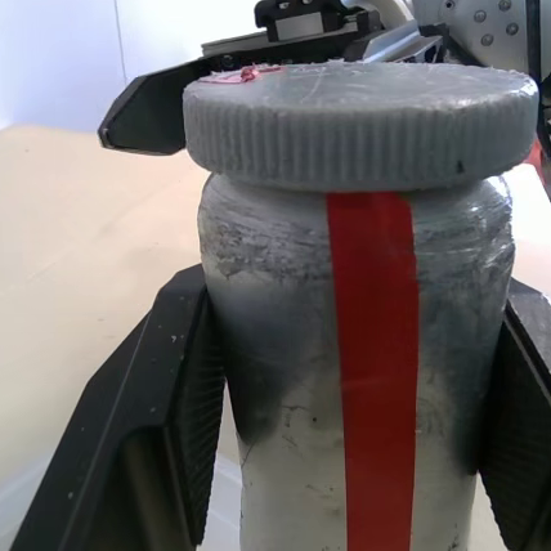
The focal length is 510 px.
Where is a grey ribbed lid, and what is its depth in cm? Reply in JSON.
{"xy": [359, 121], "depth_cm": 5.6}
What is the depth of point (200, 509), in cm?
7.3
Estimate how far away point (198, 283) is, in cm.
7.9
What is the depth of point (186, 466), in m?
0.065
